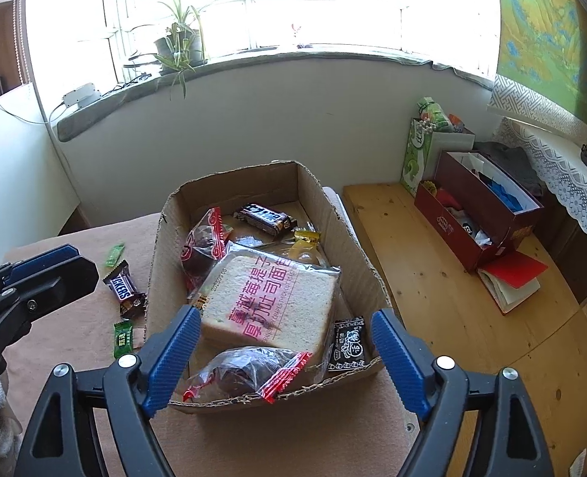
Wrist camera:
Relative to the camera, the green carton located at (423, 146) sits at a depth of 65.2 centimetres.
Measured in 3D, the distance from the potted plant located at (179, 43) to point (87, 123) is 41.6 centimetres.
Checking the yellow candy located at (305, 239) against the cardboard box located at (365, 270), the farther from the camera turns out to be the yellow candy.
